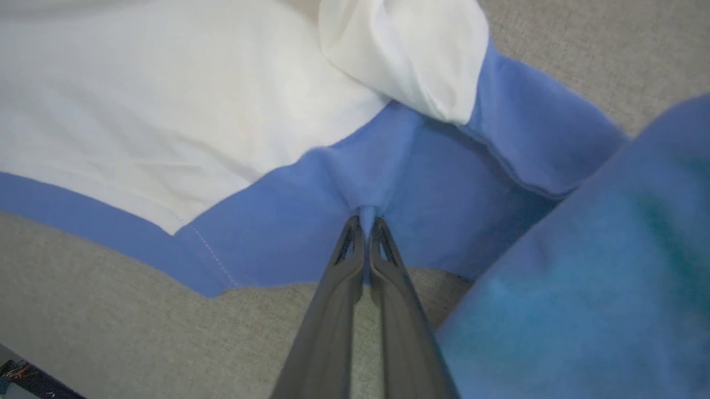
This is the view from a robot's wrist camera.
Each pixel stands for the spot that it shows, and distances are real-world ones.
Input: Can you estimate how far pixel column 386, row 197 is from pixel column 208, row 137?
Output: around 7.7cm
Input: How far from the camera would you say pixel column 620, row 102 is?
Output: around 11.7cm
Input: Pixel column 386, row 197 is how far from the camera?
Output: around 10.4cm
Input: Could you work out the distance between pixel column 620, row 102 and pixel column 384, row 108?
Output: around 10.6cm
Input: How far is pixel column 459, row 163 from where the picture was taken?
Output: around 11.1cm
